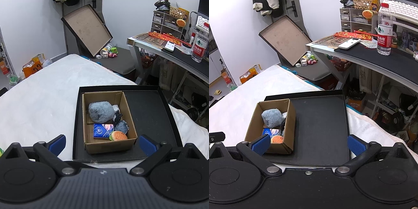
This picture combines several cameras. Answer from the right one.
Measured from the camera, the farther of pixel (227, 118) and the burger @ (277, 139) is pixel (227, 118).
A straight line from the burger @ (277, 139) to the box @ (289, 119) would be 9 cm long.
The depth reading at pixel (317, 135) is 44 cm.
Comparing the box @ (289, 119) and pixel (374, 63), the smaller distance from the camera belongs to pixel (374, 63).
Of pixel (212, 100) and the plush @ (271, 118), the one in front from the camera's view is the plush @ (271, 118).
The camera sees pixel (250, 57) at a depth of 149 cm.
